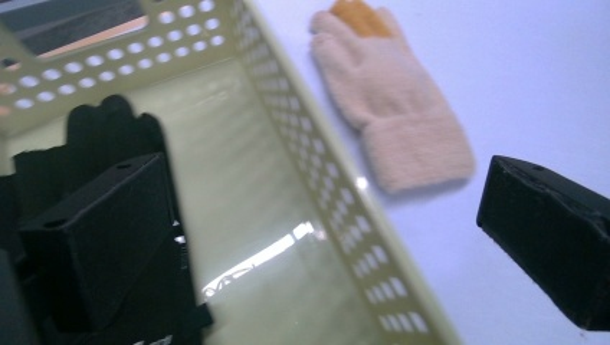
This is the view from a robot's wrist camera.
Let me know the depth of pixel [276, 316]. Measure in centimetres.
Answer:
18.4
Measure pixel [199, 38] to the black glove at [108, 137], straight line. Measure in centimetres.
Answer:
10.5
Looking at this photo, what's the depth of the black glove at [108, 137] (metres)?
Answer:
0.205
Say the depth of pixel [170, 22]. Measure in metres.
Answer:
0.230
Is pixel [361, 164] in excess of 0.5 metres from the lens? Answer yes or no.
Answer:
No.
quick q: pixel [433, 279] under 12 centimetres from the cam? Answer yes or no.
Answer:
No.
